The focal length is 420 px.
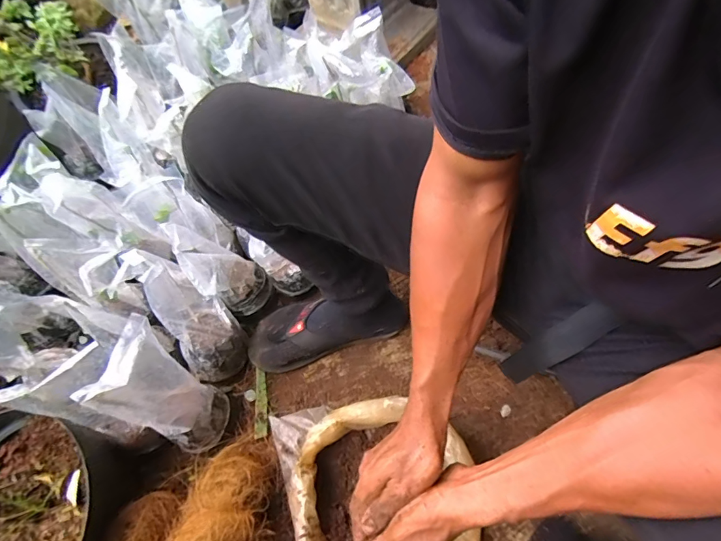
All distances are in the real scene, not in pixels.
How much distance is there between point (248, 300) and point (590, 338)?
19.54 inches

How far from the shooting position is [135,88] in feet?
2.526

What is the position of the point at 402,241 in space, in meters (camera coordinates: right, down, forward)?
(0.039, -0.027, 0.389)

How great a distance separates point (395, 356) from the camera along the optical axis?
690mm

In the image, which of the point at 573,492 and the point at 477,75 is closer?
the point at 477,75

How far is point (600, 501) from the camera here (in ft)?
0.969

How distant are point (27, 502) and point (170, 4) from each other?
1.129m

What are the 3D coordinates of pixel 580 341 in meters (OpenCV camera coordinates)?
(0.198, 0.064, 0.378)

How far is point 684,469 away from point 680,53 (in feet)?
0.796

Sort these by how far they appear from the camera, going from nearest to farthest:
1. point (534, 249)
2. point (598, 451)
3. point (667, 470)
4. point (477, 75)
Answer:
point (477, 75)
point (667, 470)
point (598, 451)
point (534, 249)

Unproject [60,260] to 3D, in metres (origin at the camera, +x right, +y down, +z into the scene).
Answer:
(-0.455, -0.015, 0.639)

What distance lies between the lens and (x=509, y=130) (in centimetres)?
26.4

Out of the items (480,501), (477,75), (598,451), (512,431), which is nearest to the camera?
(477,75)

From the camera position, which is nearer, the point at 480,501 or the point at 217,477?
the point at 480,501

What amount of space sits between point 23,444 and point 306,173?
572mm

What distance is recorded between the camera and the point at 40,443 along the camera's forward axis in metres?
0.566

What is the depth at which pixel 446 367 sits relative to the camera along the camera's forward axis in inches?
14.77

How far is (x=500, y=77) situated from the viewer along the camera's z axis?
0.234m

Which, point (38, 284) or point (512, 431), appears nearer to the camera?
point (512, 431)

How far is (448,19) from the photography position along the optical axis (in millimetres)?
239

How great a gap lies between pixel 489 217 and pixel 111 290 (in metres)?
0.542

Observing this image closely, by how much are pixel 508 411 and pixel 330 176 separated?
46.6 cm

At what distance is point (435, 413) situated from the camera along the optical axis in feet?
1.272
